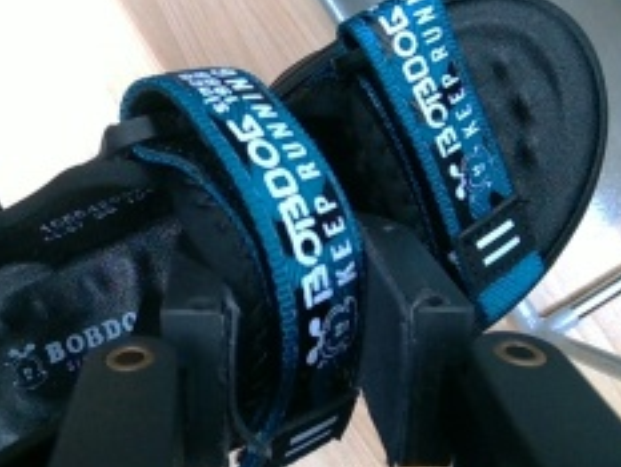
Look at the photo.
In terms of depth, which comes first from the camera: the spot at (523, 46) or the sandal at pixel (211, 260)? The sandal at pixel (211, 260).
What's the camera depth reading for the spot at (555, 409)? Approx. 0.06 m.
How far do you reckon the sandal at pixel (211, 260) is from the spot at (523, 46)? Approx. 0.08 m.
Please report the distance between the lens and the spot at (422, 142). Approx. 0.10 m.
